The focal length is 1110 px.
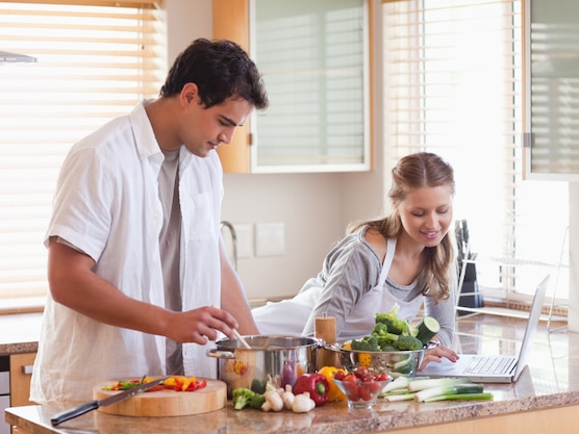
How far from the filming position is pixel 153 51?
4106 millimetres

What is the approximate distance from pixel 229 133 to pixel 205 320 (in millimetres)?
442

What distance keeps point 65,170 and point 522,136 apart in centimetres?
158

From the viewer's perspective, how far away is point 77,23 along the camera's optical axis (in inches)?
157

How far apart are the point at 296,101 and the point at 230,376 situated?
191 cm

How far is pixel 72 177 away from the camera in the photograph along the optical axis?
2358 mm

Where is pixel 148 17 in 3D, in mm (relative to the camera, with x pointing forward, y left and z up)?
(4090, 521, 738)

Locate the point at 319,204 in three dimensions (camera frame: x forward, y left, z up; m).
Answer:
(4.52, -0.12, 0.05)

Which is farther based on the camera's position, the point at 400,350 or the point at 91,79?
the point at 91,79

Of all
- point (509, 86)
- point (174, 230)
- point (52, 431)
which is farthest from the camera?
point (509, 86)

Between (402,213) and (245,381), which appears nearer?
(245,381)

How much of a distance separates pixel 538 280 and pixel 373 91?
97 centimetres

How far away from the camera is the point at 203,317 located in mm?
2239

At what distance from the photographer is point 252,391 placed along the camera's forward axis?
224cm

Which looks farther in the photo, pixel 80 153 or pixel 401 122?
pixel 401 122

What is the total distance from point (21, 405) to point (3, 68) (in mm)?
1247

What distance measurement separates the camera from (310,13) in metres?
4.02

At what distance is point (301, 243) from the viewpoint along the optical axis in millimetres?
4477

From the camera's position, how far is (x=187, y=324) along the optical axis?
2.24m

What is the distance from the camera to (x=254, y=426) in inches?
81.9

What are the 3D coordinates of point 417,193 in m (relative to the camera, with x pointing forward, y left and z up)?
(2.86, -0.33, 0.06)

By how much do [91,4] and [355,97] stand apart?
1032 mm

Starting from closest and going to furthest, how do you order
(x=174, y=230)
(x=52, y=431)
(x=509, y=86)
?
(x=52, y=431), (x=174, y=230), (x=509, y=86)
